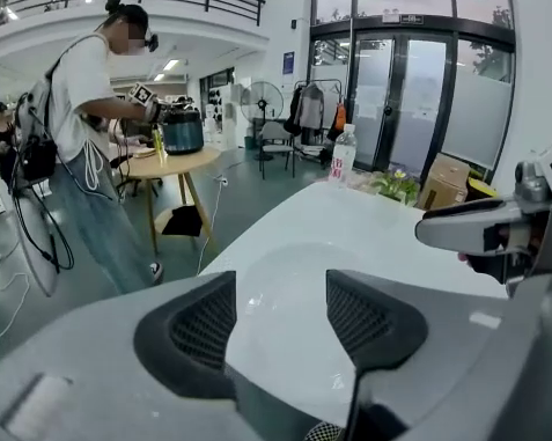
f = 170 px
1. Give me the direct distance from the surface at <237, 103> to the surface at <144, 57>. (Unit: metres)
2.67 m
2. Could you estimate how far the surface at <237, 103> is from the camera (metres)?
3.46 m
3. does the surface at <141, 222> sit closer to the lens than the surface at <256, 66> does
yes
